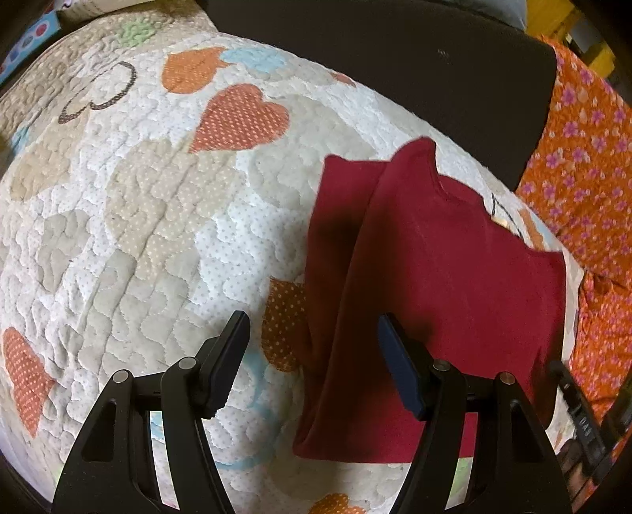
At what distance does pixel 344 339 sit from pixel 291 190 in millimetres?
120

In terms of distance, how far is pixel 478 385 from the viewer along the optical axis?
6.4cm

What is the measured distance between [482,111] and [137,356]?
48.5 centimetres

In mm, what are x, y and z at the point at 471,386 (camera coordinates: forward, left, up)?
(64, -57, -46)

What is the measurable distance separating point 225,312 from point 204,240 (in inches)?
2.09

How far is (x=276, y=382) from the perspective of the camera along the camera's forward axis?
14.8cm

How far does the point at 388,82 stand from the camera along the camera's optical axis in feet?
0.893

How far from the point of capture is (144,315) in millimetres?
133

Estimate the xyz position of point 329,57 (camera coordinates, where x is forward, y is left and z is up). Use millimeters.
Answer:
(264, -23, 295)

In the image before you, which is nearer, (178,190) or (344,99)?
(178,190)

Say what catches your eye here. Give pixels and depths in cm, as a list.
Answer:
- heart-print quilt (130, 221): 14.3 cm

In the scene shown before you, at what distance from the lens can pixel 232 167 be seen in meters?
0.179

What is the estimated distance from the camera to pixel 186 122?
17.4cm

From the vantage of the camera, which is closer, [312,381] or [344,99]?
[312,381]

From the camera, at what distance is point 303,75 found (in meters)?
0.233

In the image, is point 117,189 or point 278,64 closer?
point 117,189

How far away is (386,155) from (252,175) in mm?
135

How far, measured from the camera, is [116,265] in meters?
0.132
